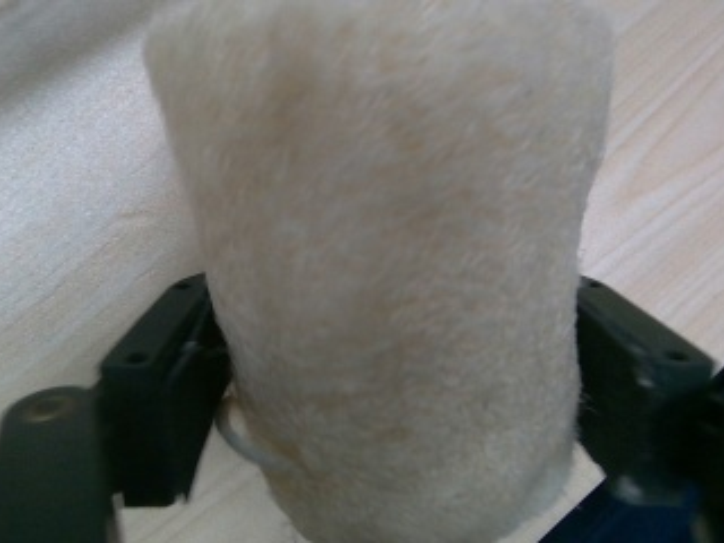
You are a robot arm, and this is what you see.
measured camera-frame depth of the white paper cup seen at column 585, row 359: No white paper cup in this image.
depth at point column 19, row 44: 88 mm.
